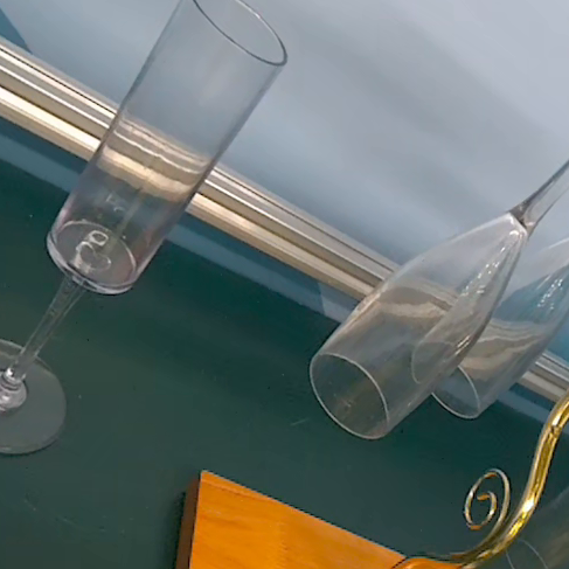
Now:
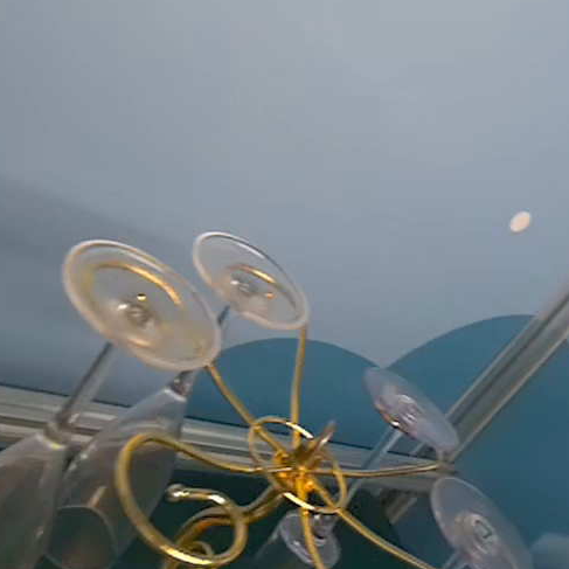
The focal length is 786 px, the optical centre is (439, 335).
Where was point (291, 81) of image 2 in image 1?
out of view
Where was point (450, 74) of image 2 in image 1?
out of view
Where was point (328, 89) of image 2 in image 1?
out of view
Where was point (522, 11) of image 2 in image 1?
out of view
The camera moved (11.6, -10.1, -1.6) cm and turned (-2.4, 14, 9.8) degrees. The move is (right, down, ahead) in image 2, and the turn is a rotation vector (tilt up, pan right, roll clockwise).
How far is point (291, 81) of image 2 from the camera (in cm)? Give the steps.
Match in image 1: out of view, so can't triangulate
Depth ≈ 57.6 cm
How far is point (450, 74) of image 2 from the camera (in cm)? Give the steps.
Match in image 1: out of view, so can't triangulate
Depth ≈ 64.2 cm
